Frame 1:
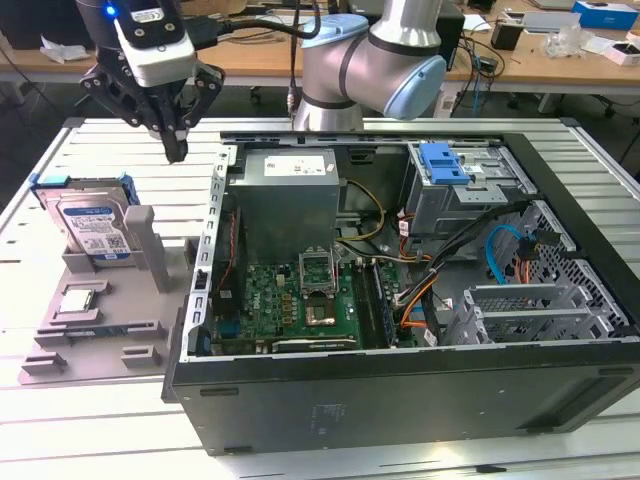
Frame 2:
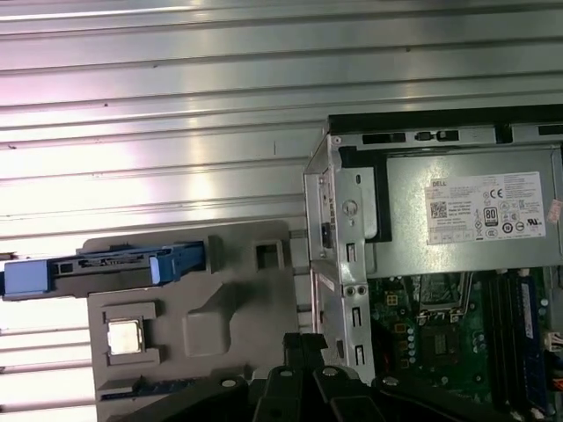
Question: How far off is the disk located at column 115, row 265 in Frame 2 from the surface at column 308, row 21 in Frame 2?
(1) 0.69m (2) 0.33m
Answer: 2

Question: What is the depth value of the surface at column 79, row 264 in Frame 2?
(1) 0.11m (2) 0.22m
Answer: 2

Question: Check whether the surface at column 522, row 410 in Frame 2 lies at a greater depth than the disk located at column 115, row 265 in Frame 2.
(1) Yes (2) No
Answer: 1

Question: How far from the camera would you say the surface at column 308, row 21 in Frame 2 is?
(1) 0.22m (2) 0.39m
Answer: 2

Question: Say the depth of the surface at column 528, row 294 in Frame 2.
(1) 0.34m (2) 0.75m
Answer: 1

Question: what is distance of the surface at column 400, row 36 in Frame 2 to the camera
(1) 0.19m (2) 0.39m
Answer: 2

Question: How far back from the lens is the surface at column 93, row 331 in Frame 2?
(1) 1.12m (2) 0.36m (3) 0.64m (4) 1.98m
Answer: 2

